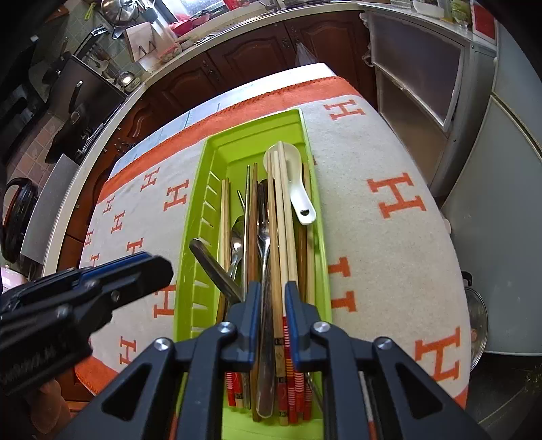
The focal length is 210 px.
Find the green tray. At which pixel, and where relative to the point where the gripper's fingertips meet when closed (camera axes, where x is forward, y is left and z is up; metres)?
(203, 190), offset (0.076, 0.072, 0.082)

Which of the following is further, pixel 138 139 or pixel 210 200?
pixel 138 139

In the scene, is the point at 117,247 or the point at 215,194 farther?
the point at 117,247

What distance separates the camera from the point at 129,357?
7.71 inches

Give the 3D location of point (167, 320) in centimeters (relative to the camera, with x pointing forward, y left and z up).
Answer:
(19.8, 11.7, -9.8)

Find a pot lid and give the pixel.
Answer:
(474, 318)

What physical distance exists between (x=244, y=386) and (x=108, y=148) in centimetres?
81.8

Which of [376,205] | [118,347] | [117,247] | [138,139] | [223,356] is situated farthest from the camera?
[138,139]

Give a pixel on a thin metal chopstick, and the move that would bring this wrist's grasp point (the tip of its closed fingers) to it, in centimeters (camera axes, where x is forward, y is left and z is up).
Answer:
(247, 194), offset (6.3, 2.3, 7.3)

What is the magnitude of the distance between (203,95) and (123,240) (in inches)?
35.21

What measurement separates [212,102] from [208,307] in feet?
1.434

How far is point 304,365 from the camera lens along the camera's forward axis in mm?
67

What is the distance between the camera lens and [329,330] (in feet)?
0.255

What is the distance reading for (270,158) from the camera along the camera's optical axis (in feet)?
0.684

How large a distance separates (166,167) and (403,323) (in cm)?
40.1

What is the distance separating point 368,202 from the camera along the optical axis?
174 mm

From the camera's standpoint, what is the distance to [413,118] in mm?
578

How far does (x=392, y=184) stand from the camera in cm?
17.1

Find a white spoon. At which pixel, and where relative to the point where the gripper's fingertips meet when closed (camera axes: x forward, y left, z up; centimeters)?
(298, 193), offset (4.3, -2.2, 7.0)

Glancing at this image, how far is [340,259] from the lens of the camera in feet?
0.534

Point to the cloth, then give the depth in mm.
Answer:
[390, 203], 165 mm

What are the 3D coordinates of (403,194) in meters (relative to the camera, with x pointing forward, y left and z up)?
(0.163, -0.123, 0.036)
